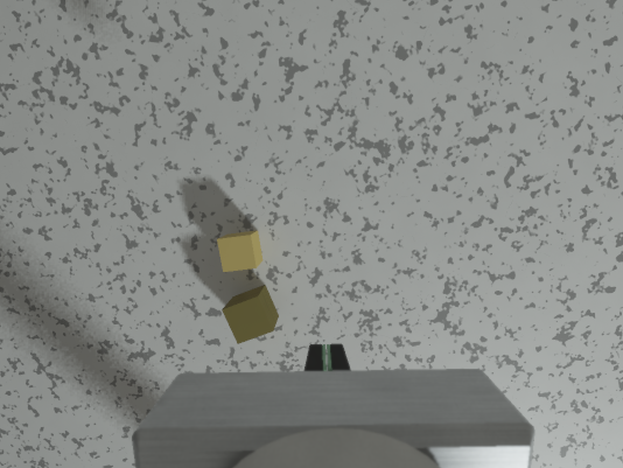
**Measure pixel x=252, y=183 to the cube at x=251, y=314, straight line. Measure in meters.**
I get 0.111 meters.

**what is distance of the cube at x=251, y=314 to the camera
Measure in meters.**
Its depth is about 0.263 meters.

**Please tell me whether pixel x=128, y=420 or pixel x=233, y=267 is farther from the camera.**
My answer is pixel x=128, y=420.

**Compute the depth of pixel x=412, y=249 in camera coordinates. Measure in meters.**
Somewhere near 0.282 meters.

**So how far is pixel x=233, y=267 from pixel x=135, y=369 in meters?**
About 0.157 meters, straight-line.

**Checking: how far is pixel x=202, y=98 from my camera right now in meters?**
I'd estimate 0.272 meters.

**I want to know how far pixel x=372, y=248 is from the camera. Measure in meters.**
The camera is 0.283 meters from pixel x=372, y=248.

**What distance is there between pixel x=372, y=248 and pixel x=202, y=98 in meters?**
That's roughly 0.192 meters.

